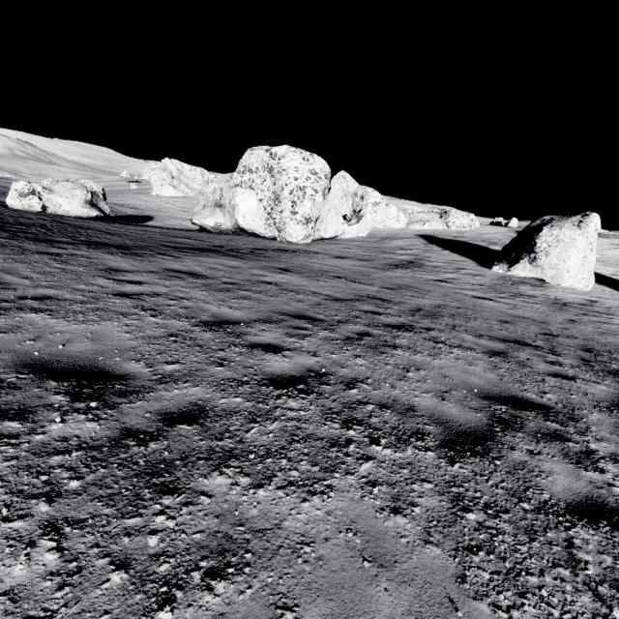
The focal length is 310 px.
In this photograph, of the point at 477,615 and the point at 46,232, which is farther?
the point at 46,232

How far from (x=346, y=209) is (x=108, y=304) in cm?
4304

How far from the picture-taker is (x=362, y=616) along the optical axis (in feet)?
5.58

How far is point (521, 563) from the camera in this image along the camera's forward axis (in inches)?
85.6

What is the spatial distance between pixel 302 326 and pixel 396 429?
3.12 m

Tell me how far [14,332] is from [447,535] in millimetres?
5230

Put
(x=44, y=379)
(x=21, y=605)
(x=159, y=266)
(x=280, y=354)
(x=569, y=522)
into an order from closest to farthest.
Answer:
(x=21, y=605) < (x=569, y=522) < (x=44, y=379) < (x=280, y=354) < (x=159, y=266)

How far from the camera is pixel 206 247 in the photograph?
1513cm

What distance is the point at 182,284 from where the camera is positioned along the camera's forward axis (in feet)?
24.6

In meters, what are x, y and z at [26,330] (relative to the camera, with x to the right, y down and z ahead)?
(-3.69, 0.27, 4.04)

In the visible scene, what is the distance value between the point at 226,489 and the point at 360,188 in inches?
1776

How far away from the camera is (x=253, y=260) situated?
1319 centimetres

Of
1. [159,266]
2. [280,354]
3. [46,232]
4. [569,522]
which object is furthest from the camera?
[46,232]

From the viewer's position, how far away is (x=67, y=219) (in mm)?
18531

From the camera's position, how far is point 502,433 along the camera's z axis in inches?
147

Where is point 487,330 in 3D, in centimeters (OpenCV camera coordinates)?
(500, 58, 867)

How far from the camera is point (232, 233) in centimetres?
2911

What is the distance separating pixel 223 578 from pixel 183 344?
10.4 feet

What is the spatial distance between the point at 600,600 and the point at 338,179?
4788cm

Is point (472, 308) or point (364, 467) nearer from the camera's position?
point (364, 467)

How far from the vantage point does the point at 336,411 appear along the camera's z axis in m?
3.54

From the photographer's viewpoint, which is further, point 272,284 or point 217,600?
point 272,284

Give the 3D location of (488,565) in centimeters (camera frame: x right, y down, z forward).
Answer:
(123, 175, 212)
